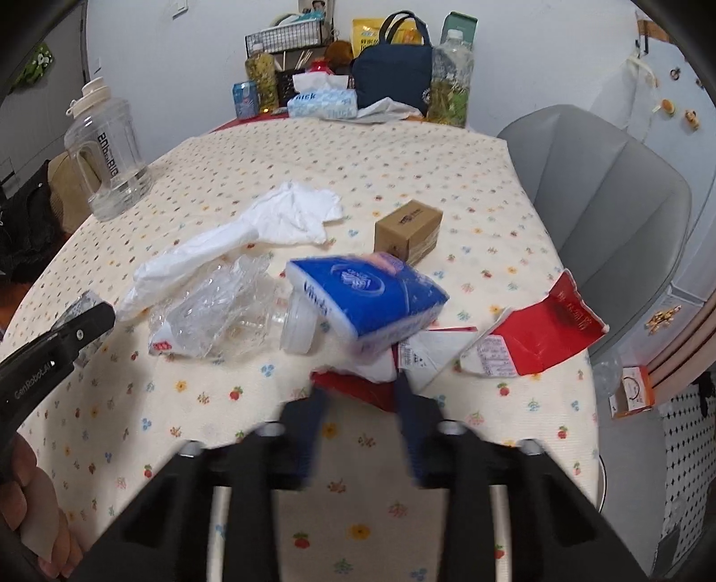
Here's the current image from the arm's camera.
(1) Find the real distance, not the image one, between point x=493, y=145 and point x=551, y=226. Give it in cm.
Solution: 22
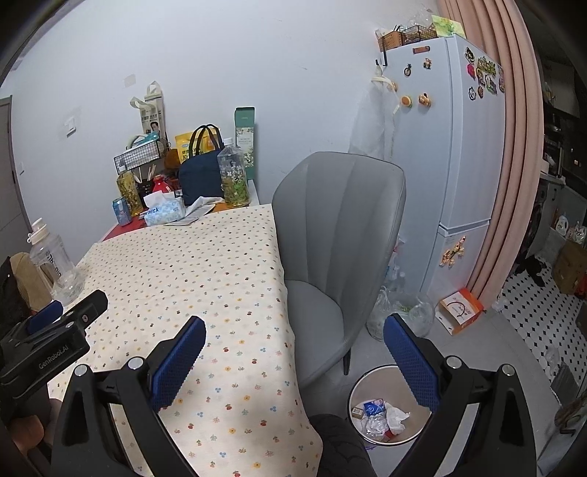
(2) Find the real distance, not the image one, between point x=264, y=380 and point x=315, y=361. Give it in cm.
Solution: 36
